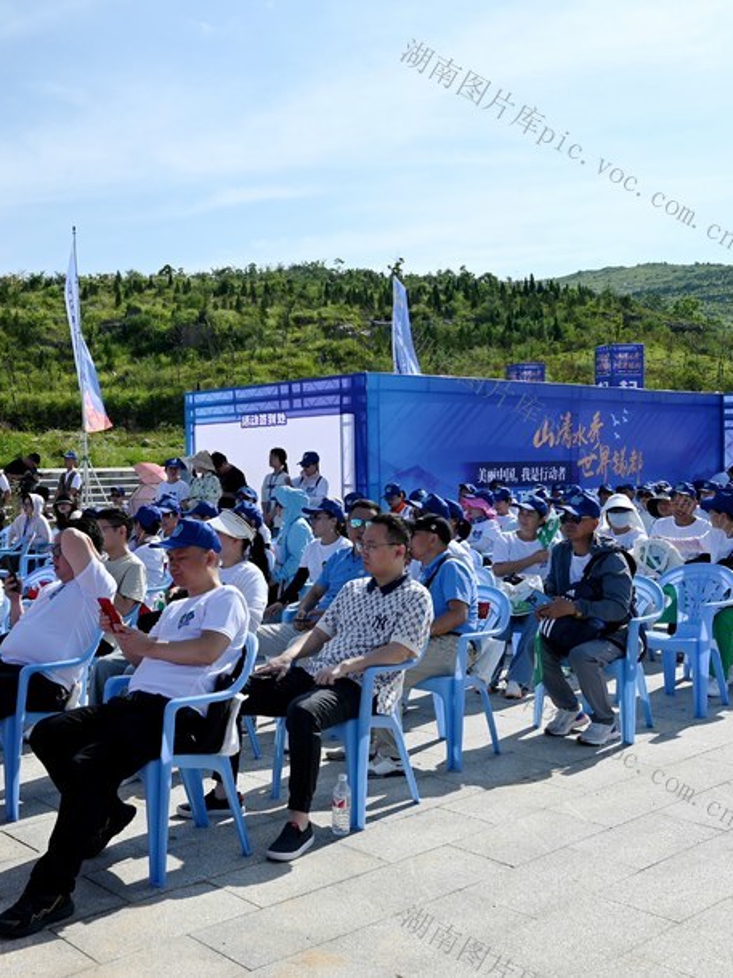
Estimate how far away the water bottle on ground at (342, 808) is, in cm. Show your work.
Opposite edges: (341, 773), (340, 835)
Real size ≈ 25.5 cm
Apparent size = sqrt((341 - 340)^2 + (835 - 773)^2) = 62 px
Focal length ≈ 1070 px
Distance = focal length * real size / apparent size = 1070 * 25.5 / 62 = 440.1 cm
